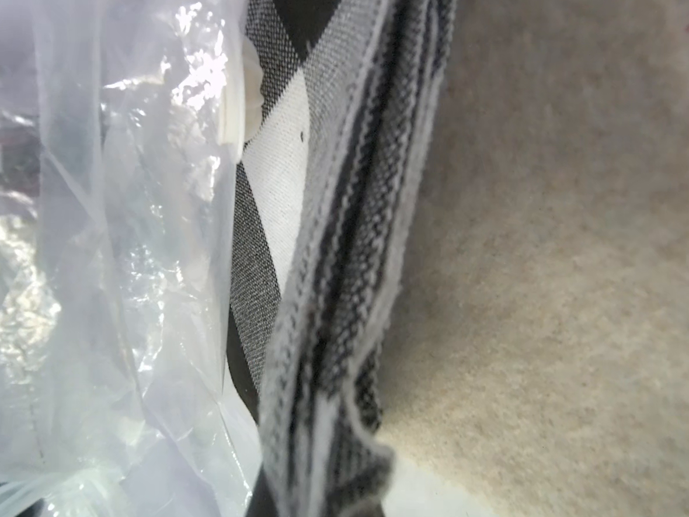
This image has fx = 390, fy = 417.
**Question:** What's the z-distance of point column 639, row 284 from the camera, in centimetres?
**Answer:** 9.4 cm.

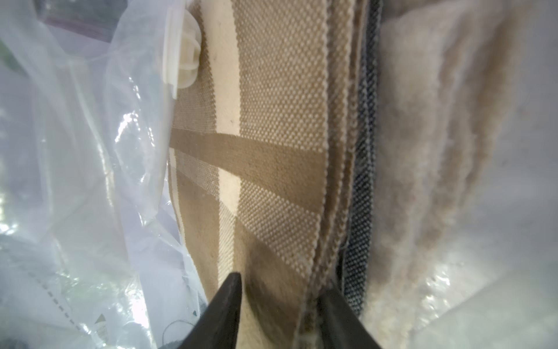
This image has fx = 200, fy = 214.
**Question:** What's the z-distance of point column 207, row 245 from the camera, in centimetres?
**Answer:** 16.7 cm.

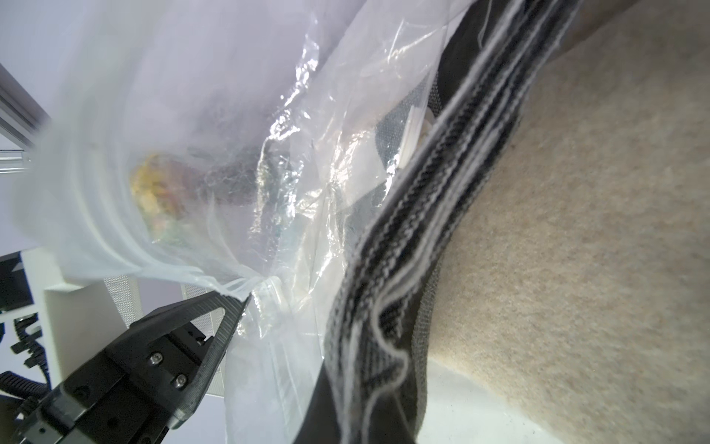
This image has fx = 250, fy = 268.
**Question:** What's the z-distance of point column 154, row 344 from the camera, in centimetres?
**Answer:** 17.3 cm.

